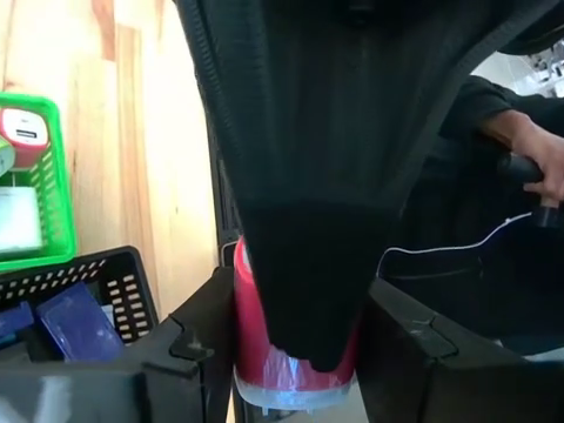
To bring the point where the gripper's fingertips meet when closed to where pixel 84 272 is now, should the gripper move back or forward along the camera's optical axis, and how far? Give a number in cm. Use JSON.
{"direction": "forward", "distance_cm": 14.5}

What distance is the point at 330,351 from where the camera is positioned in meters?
0.08

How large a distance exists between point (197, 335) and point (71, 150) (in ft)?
0.97

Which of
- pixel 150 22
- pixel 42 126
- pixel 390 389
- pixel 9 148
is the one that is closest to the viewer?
pixel 390 389

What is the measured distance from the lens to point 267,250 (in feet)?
0.21

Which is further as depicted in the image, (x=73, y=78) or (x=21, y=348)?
(x=73, y=78)

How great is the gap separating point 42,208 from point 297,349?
248 millimetres

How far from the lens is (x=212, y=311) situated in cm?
7.5

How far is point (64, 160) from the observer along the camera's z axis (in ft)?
0.80

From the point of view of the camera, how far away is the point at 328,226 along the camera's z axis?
0.06 meters

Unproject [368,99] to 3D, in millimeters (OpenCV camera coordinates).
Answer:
(12, -16, 55)

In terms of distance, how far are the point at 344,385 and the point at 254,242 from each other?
45mm

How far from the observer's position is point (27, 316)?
22.2 centimetres

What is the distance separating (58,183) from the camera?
0.791ft

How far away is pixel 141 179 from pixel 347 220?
1.028 feet

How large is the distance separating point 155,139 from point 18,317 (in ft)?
0.66

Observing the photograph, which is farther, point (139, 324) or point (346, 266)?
point (139, 324)

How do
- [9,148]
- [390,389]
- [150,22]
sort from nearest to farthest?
[390,389]
[9,148]
[150,22]

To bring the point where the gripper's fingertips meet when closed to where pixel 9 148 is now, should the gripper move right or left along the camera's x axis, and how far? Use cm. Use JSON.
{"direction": "left", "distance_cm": 16.6}

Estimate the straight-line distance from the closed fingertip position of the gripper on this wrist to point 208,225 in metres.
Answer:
0.28

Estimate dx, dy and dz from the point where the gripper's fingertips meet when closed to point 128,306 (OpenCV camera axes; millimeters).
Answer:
(-115, 49, 162)

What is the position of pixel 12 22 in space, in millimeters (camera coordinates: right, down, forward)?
(-224, -157, 300)

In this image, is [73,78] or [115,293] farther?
[73,78]

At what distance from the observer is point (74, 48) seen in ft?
1.09

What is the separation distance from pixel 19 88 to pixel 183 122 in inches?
5.81

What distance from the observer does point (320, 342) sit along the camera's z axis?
0.07m

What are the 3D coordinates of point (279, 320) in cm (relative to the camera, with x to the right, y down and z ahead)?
(-0.1, 2.0, 6.9)
